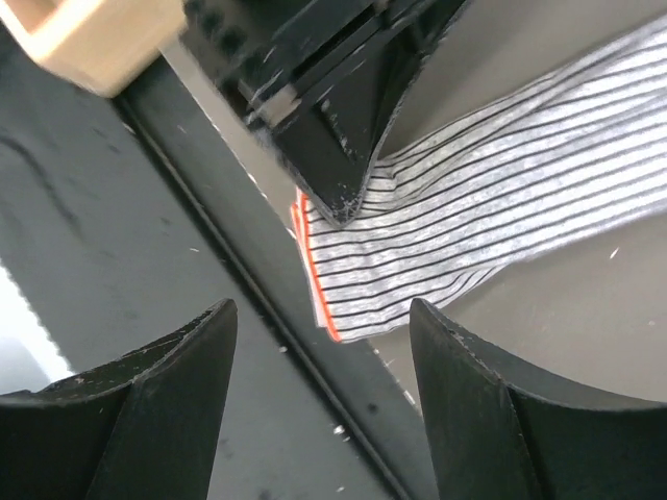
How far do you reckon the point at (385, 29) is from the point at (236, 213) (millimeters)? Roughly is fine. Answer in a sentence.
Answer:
Measured point to point, the point at (385, 29) and the point at (236, 213) are 135 millimetres apart.
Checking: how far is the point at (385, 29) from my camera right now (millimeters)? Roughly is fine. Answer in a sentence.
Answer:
The z-distance from the camera to the point at (385, 29) is 118 millimetres.
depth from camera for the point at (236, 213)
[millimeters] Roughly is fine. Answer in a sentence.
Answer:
From the lens, the point at (236, 213) is about 226 millimetres away.
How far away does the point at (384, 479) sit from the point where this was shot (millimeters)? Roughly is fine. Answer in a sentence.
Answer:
In camera coordinates, the point at (384, 479) has a depth of 221 millimetres.
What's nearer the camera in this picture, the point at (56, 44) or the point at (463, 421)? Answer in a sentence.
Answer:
For the point at (56, 44) versus the point at (463, 421), closer to the camera is the point at (463, 421).
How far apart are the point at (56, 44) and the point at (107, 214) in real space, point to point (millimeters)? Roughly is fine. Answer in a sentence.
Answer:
distance from the point at (56, 44) to the point at (107, 214) is roughly 86 millimetres
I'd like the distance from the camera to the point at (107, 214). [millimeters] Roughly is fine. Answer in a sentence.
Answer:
The camera is separated from the point at (107, 214) by 228 millimetres.
